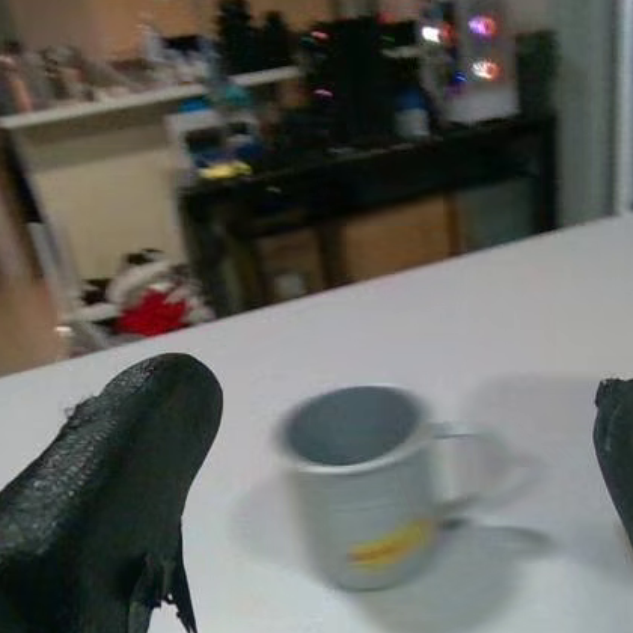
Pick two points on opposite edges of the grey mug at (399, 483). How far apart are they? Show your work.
Real size: about 9.7 cm
Edge pixels: (373, 386), (422, 568)
Size in pixels = sqrt((422 - 373)^2 + (568 - 386)^2) = 188 px
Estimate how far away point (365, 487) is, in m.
0.273
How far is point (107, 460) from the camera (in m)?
0.068
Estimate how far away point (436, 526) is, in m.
0.320
